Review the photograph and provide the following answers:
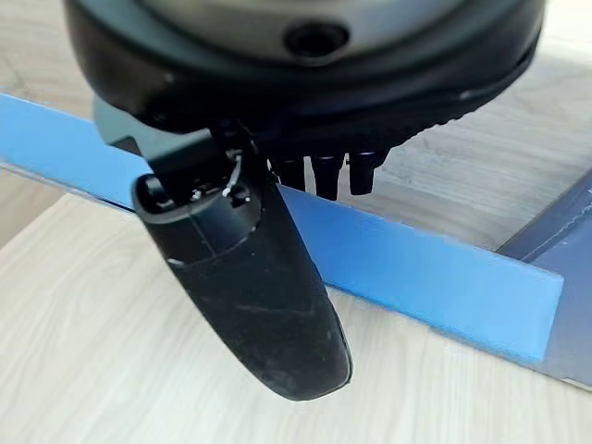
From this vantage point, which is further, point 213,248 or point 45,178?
point 45,178

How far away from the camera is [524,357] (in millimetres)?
94

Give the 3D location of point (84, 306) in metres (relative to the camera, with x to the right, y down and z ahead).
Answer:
(-0.225, 0.080, 0.298)

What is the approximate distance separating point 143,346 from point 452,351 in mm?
301

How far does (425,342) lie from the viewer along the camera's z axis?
275mm

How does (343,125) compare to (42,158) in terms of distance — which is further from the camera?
(42,158)

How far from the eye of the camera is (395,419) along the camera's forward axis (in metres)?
0.242

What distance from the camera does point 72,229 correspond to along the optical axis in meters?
0.353

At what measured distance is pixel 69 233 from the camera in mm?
351

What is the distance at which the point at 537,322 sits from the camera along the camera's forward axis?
0.095m

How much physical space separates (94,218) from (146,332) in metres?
0.180

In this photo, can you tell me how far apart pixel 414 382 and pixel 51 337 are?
35.8 centimetres

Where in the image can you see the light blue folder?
(435, 277)

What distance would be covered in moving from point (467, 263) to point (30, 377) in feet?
1.222

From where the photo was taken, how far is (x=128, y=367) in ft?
0.865

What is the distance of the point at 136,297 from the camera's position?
0.992 ft

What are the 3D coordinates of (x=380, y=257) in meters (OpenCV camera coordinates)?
(0.034, 0.010, 0.110)

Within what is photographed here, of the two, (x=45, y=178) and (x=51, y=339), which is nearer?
(x=45, y=178)
